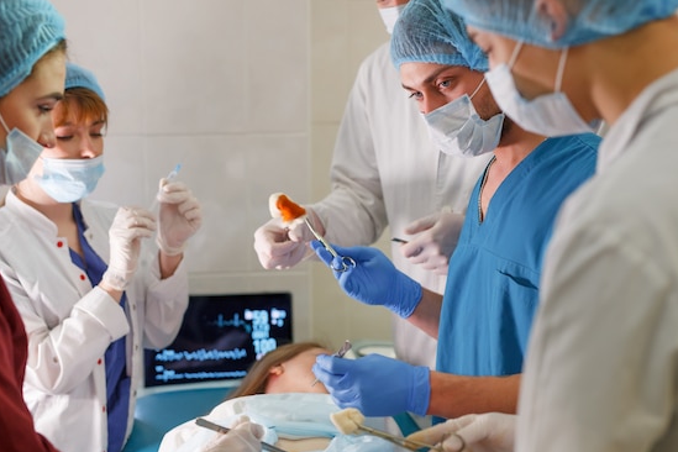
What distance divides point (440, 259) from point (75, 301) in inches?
42.3

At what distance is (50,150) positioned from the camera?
7.44ft

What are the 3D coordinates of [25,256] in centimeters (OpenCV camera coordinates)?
(-90, 9, 221)

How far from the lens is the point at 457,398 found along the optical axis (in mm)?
1600

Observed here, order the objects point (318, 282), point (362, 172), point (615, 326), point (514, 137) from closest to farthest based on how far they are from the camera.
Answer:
point (615, 326) < point (514, 137) < point (362, 172) < point (318, 282)

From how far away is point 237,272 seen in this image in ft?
9.86

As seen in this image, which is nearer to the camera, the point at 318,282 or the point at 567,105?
the point at 567,105

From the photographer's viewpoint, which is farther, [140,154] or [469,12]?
[140,154]

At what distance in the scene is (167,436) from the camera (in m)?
2.22

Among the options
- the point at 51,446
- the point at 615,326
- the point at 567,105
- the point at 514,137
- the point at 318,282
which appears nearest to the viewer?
the point at 615,326

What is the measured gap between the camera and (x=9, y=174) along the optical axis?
1.45 metres

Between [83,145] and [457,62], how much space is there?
1176 millimetres

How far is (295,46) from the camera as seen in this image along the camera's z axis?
289 centimetres

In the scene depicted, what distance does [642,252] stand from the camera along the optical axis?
85 cm

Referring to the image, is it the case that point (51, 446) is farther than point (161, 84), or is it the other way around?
point (161, 84)

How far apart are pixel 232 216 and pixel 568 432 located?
2184 millimetres

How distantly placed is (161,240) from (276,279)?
2.02 ft

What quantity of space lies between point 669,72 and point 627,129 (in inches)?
3.4

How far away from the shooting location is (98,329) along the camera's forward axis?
2.18 metres

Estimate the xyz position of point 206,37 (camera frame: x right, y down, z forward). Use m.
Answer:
(-0.48, -0.69, 2.84)

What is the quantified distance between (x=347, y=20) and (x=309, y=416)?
1.65 metres

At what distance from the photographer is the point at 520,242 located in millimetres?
1587

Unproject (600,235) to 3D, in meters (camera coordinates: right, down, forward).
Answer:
(0.29, 0.01, 0.87)
